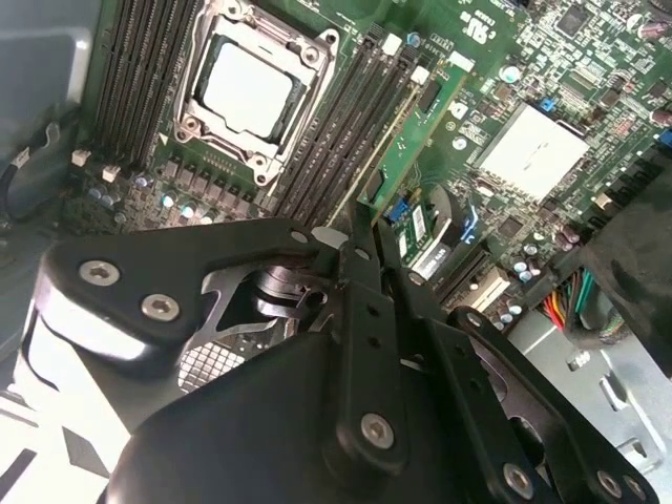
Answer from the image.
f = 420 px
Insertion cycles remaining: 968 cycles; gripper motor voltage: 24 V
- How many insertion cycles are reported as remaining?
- There are 968 insertion cycles remaining.
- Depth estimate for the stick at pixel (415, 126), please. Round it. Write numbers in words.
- sixteen centimetres
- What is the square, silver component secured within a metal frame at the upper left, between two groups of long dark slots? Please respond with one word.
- Processor
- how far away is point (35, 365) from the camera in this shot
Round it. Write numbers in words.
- eight centimetres
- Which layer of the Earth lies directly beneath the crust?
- The mantle
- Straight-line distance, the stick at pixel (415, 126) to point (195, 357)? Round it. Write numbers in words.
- twenty-one centimetres
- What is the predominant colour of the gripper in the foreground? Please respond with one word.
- Black
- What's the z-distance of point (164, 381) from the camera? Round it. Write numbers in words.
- seven centimetres
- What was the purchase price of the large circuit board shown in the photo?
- The purchase price of the circuit board cannot be determined from the photo.
